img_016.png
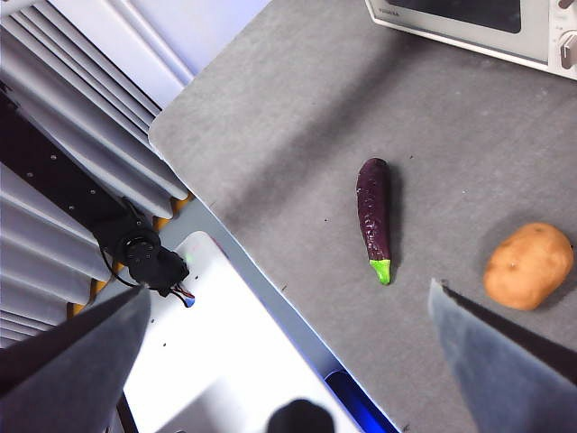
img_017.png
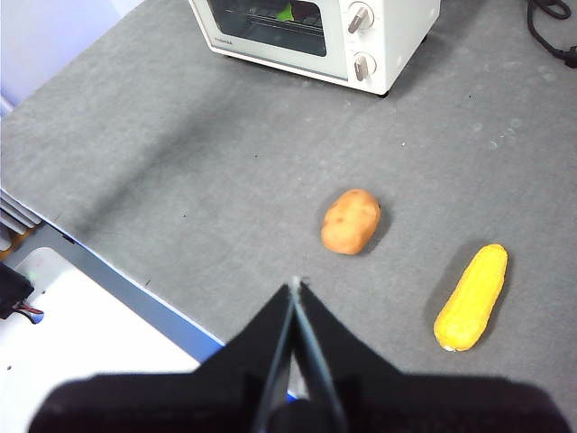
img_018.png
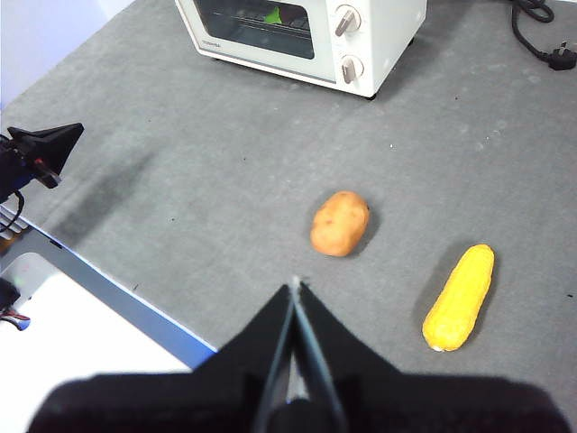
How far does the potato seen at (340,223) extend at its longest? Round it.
The longest side of the potato seen at (340,223) is approximately 9 cm.
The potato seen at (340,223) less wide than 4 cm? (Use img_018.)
No
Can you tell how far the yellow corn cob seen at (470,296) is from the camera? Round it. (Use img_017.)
The camera sees the yellow corn cob seen at (470,296) at a depth of 42 cm.
